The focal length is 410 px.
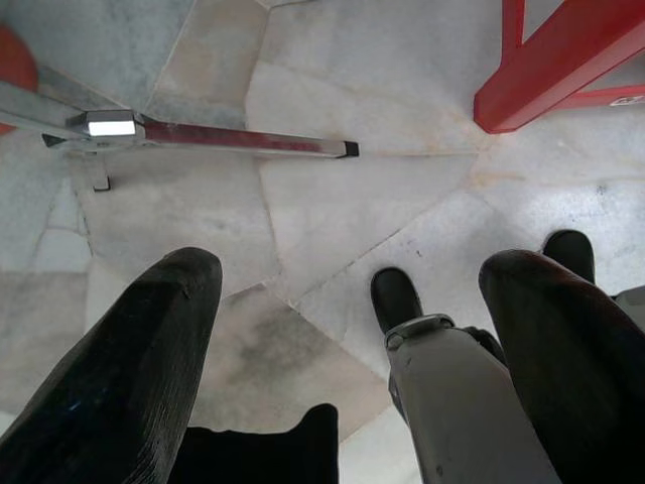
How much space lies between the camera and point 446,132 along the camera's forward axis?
622 mm

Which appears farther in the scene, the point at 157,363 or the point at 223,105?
the point at 223,105

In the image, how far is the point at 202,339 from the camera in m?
0.087

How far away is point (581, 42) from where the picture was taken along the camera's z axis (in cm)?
36.6

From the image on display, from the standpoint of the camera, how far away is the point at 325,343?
2.172 ft

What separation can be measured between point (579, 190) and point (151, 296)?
68.6 cm

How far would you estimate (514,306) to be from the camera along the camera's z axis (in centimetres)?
8.9

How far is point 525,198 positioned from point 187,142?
49.2 cm

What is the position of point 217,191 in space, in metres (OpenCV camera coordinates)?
(-0.175, -0.083, 0.658)

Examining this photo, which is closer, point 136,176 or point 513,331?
point 513,331

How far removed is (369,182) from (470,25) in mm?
274

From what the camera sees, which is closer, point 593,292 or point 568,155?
point 593,292

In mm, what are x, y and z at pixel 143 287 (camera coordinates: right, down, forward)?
(-32, 8, 72)

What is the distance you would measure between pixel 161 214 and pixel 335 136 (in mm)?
307

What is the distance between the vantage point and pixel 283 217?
0.654 meters

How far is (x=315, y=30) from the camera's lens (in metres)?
0.625

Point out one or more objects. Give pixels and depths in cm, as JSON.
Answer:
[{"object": "red stool leg", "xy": [564, 56], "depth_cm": 39.2}, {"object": "rack bar", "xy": [213, 140], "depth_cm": 41.3}, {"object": "marble floor", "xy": [333, 180], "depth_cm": 64.3}]

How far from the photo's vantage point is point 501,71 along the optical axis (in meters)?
0.523
